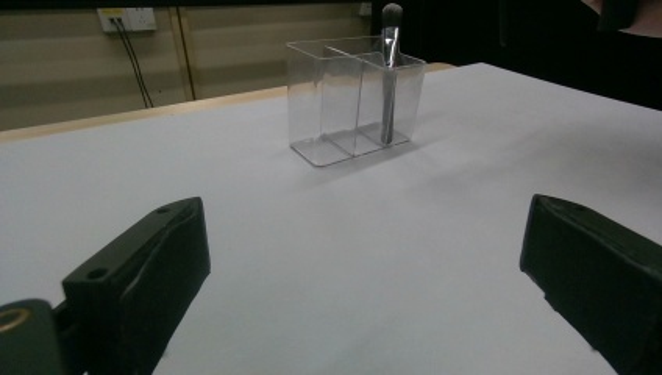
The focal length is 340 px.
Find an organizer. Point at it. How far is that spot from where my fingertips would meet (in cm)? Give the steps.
Where the fingertips would meet: pixel (360, 210), depth ≈ 11.4 cm
Organizer: pixel (355, 97), depth ≈ 29.8 cm
Ahead = object depth - fingertip depth = 29.8 - 11.4 = 18.4 cm
Right of the fingertips ≈ 1.1 cm
Down from the fingertips ≈ -8.7 cm
Distance = √(ahead² + right² + down²) = √(18.4² + 1.1² + (-8.7)²) = 20.4 cm
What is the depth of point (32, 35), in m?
1.07
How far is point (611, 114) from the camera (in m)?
0.47
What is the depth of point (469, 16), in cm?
123.3
